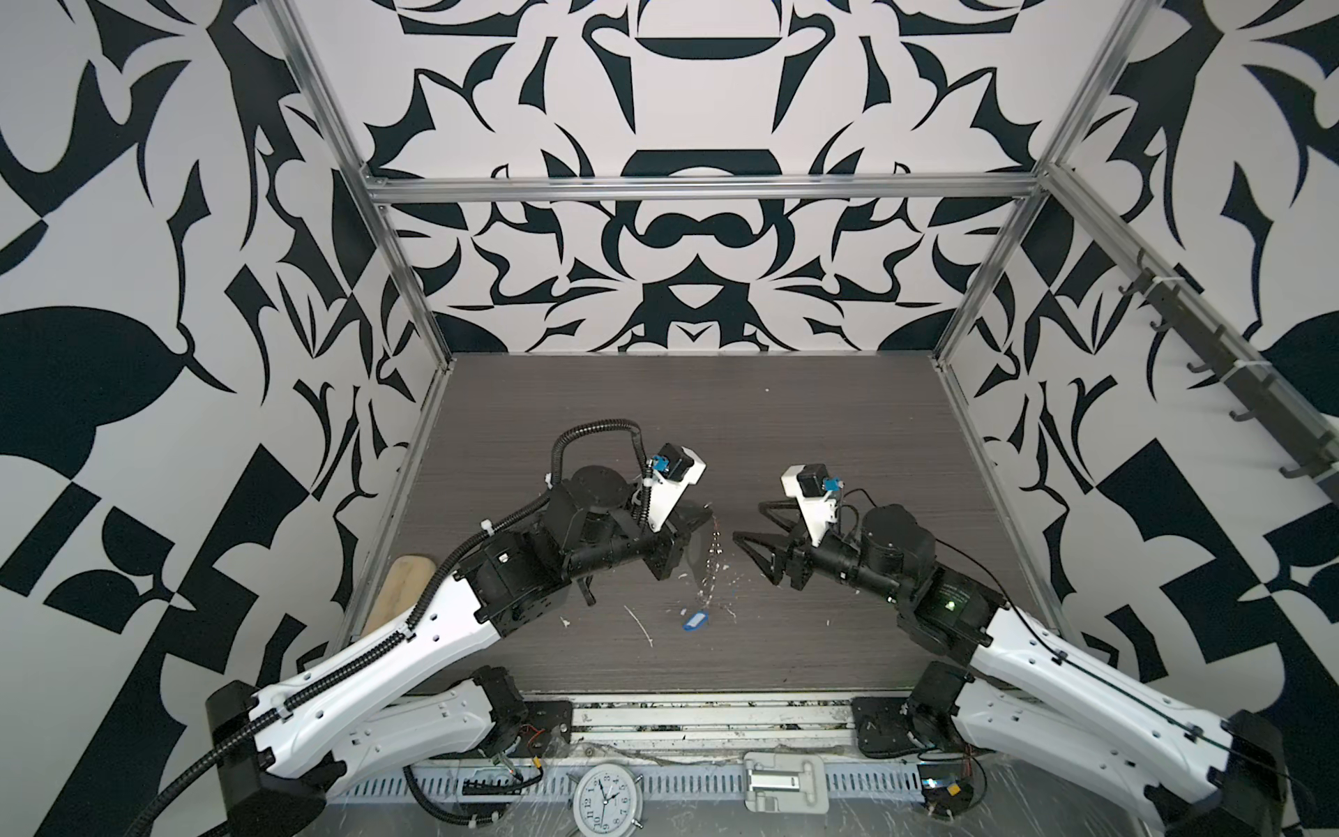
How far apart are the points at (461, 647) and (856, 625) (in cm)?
63.3
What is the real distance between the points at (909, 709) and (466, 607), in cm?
58.2
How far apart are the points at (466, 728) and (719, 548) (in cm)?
35.7
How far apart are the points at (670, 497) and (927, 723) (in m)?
0.429
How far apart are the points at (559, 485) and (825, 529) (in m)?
0.336
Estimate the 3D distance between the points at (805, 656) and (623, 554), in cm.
43.5
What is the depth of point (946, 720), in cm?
64.0
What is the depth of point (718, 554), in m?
0.686
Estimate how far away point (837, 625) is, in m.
0.851
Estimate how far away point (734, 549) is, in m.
0.683
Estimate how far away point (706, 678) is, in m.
0.802
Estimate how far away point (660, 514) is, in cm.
57.3
